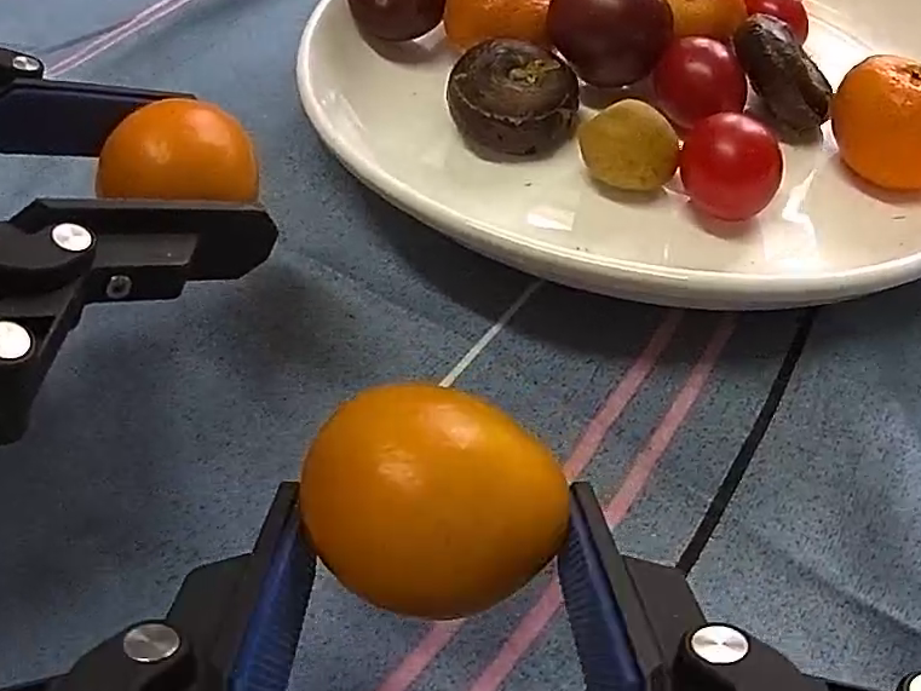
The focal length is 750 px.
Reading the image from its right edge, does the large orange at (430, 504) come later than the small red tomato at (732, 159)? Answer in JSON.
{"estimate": "yes"}
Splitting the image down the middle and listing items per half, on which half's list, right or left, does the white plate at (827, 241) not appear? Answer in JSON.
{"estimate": "left"}
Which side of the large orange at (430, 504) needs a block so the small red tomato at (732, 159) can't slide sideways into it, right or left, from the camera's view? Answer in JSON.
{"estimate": "right"}
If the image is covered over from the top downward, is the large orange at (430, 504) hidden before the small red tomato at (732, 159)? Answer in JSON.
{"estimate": "no"}
